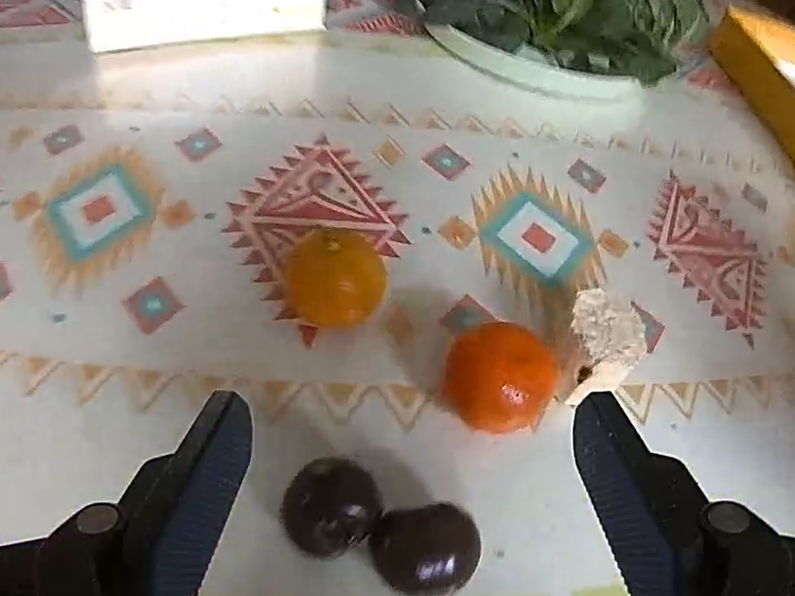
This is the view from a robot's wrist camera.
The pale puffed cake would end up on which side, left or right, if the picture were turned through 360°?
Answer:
Right
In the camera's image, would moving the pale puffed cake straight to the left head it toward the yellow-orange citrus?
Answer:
Yes
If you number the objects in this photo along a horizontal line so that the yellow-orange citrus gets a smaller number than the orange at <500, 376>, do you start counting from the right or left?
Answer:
Left
